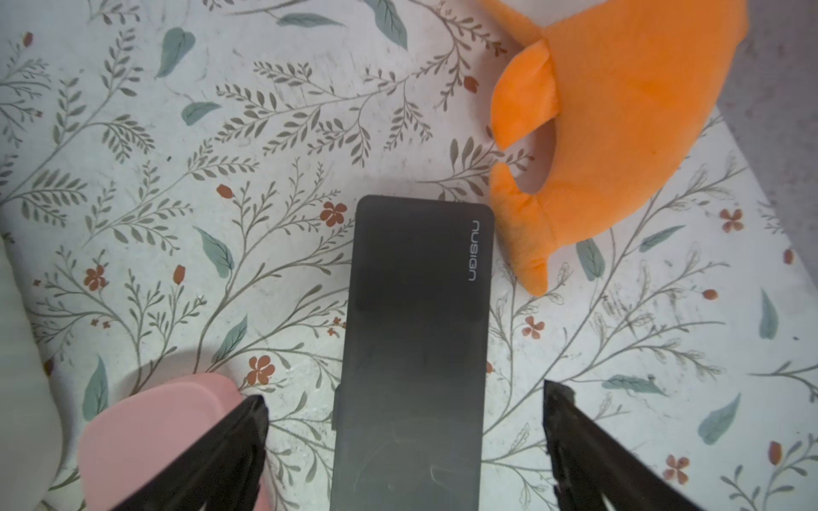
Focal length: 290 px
<question>To tow the pink case @ (132, 440) further from the centre of the photo, which side of it should the rope be tied to, right or left?</question>
<answer>left</answer>
<question>Is the pink case @ (132, 440) most distant from the right or left edge of the photo?</question>
<answer>right</answer>
